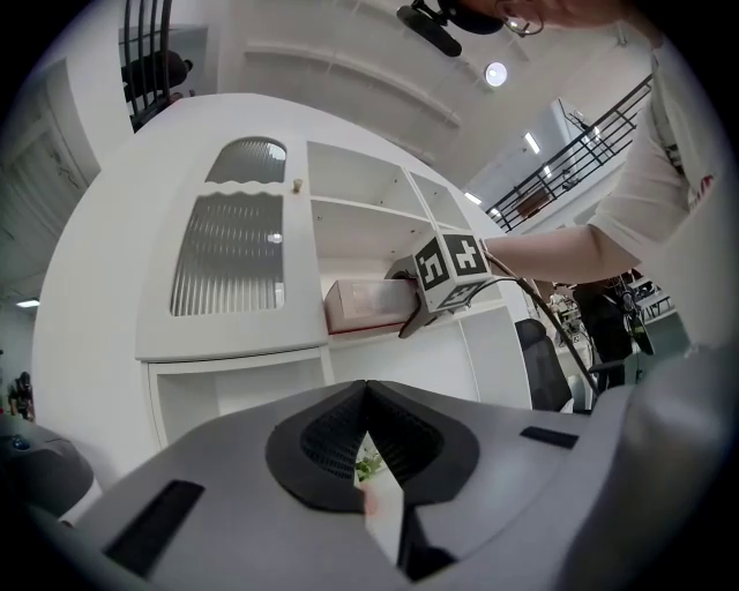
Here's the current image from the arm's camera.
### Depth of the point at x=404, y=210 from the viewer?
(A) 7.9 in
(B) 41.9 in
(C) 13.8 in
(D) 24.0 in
(D) 24.0 in

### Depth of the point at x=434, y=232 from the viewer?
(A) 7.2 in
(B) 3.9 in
(A) 7.2 in

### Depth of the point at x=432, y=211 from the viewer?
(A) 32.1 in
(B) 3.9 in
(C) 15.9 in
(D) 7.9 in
(A) 32.1 in

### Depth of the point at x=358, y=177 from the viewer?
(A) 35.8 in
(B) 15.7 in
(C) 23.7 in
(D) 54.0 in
(C) 23.7 in

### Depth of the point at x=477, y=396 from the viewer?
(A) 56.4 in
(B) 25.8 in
(B) 25.8 in

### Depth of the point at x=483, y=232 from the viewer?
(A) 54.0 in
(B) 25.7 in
(A) 54.0 in

